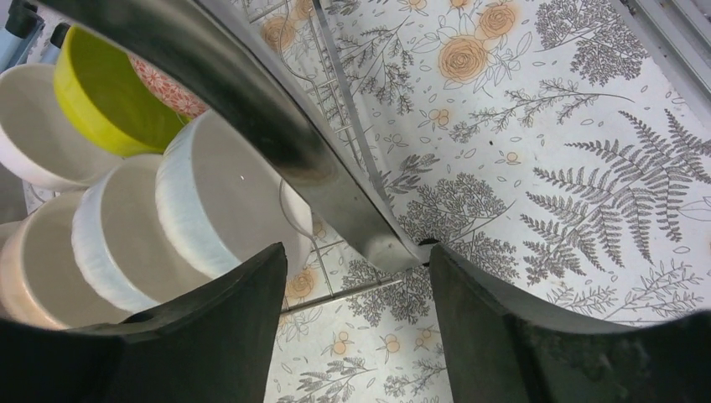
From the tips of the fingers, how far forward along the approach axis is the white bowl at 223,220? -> 4.0 centimeters
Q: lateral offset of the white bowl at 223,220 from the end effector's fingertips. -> Left 7.4 centimeters
